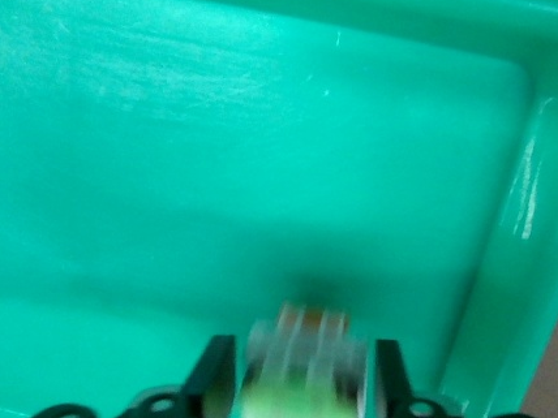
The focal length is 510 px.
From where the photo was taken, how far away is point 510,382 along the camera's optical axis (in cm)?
15.8

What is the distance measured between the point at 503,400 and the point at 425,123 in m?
0.096

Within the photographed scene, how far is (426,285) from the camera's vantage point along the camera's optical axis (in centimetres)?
17.8

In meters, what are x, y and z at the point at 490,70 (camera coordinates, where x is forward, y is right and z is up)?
(0.146, 0.064, 0.042)

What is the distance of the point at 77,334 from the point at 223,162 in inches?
4.06

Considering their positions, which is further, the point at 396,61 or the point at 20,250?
the point at 20,250

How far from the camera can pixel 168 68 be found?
16.7 cm

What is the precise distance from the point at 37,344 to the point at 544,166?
211 millimetres

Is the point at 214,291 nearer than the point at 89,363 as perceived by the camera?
Yes

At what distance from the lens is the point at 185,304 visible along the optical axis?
203 millimetres

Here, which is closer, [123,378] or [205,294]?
[205,294]

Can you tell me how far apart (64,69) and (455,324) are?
0.534ft

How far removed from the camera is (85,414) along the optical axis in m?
0.116

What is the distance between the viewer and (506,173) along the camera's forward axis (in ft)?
0.511

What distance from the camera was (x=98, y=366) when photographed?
225 millimetres

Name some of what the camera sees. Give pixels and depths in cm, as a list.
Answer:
- pale green button (300, 405): 14.0 cm
- green tray (240, 137): 17.1 cm

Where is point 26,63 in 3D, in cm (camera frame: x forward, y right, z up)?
(17.6, -8.3, 4.9)

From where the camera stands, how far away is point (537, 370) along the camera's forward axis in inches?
7.33
